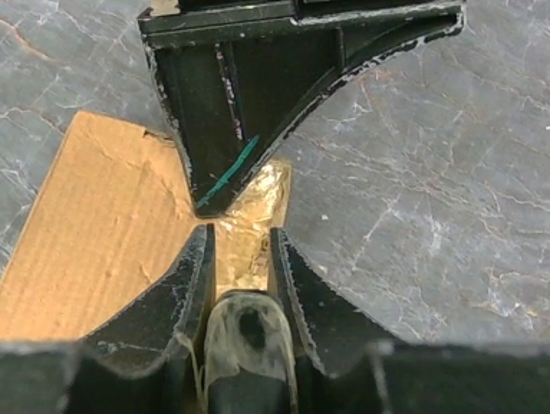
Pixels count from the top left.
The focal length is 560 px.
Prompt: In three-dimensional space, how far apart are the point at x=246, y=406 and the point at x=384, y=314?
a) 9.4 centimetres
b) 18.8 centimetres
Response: b

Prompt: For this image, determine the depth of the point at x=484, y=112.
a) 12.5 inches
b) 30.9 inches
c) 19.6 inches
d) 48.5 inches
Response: a

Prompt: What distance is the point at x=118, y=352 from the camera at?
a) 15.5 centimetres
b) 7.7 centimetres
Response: b

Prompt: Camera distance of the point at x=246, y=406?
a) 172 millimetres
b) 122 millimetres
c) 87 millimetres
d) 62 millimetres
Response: c

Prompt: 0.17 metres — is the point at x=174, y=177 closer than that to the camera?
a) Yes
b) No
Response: b

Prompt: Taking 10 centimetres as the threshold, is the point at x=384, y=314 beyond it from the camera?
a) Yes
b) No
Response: a

